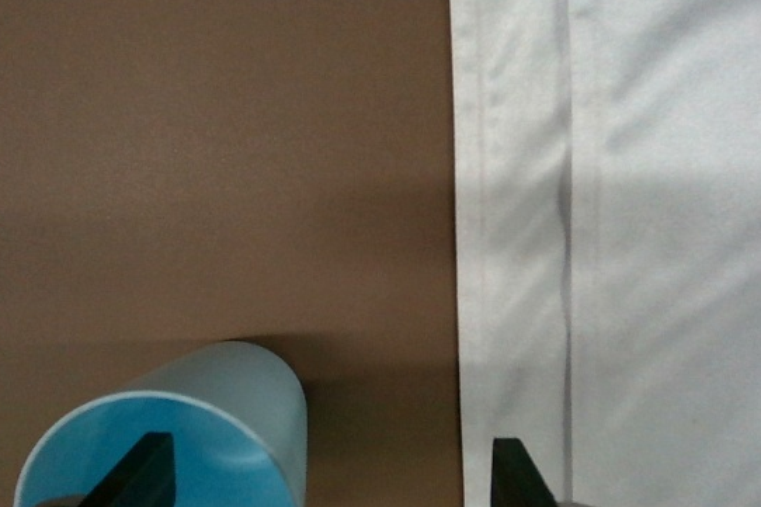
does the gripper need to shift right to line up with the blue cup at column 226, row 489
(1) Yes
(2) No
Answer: 2
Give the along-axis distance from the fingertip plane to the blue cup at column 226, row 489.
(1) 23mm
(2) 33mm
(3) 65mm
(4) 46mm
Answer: 4
